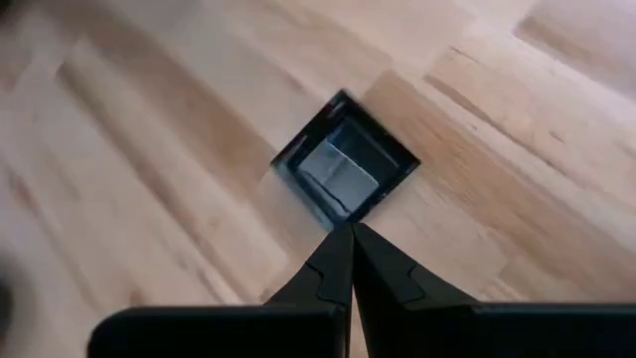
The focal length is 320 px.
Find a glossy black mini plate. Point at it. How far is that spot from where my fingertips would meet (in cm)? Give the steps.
Where the fingertips would meet: at (355, 234), depth ≈ 10.9 cm
Glossy black mini plate: at (343, 163), depth ≈ 19.3 cm
Forward = object depth - fingertip depth = 19.3 - 10.9 = 8.4 cm
Right of the fingertips ≈ 0.1 cm
Down from the fingertips ≈ -2.8 cm
Straight-line distance = sqrt(forward^2 + right^2 + down^2) = sqrt(8.4^2 + 0.1^2 + (-2.8)^2) = 8.9 cm
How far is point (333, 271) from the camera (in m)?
0.070
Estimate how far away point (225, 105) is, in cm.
22.8
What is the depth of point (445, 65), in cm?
18.3
